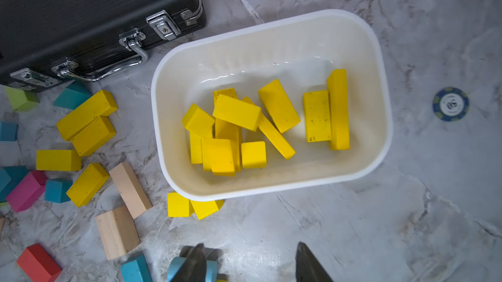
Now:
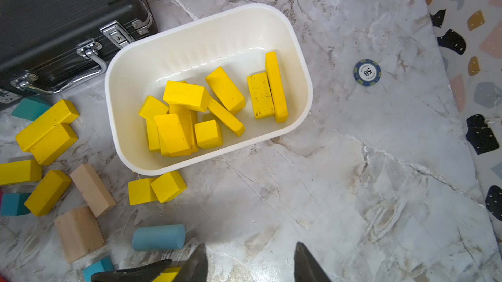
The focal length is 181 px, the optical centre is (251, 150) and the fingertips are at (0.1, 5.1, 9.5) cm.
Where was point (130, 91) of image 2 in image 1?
[174, 95]
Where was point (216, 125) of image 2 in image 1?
[265, 148]
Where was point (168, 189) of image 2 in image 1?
[207, 209]
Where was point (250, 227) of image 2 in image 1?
[285, 254]
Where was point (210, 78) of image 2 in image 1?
[264, 91]
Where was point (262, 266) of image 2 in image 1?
out of view
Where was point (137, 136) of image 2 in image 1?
[179, 148]
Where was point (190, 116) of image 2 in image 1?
[237, 133]
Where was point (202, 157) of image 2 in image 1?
[247, 192]
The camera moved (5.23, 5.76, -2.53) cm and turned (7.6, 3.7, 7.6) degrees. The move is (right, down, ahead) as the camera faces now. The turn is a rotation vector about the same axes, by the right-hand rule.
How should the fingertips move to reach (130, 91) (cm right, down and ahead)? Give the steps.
Match in image 1: (174, 95)
Lens distortion: small
Corrected for the turn = (174, 95) rotated by (-7.6, -3.7, -7.6) degrees = (157, 130)
Shift in y = 130 - 91 = 39 px
Pixels from centre = 130 - 150 = -20 px
Depth = (focal length × move down - pixels from centre × move ahead) / shift = (181 × 5.76 - (-20) × (-2.53)) / 39 = (1042.56 - 50.6) / 39 = 991.96 / 39 = 25.4 cm
Right of the camera ≈ -17.0 cm
Down from the camera ≈ -7.8 cm
Offset = (right, down, depth) - fingertips = (-17.0, -7.8, 25.4) - (0.1, 5.1, 9.5) = (-17.1, -12.9, 15.9) cm
If I closed now, would that point be between the fingertips? no
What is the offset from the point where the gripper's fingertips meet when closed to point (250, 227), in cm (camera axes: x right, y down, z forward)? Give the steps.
Match in image 1: (285, 254)
Lens distortion: small
Corrected for the turn = (285, 254) rotated by (-7.6, -3.7, -7.6) degrees = (292, 282)
Shift in y = 282 - 227 = 55 px
Pixels from centre = 282 - 150 = 132 px
Depth = (focal length × move down - pixels from centre × move ahead) / shift = (181 × 5.76 - 132 × (-2.53)) / 55 = (1042.56 - (-333.96)) / 55 = 1376.52 / 55 = 25.0 cm
Right of the camera ≈ -0.1 cm
Down from the camera ≈ 9.9 cm
Offset = (right, down, depth) - fingertips = (-0.1, 9.9, 25.0) - (0.1, 5.1, 9.5) = (-0.2, 4.8, 15.5) cm
If I closed now, would that point be between the fingertips? no
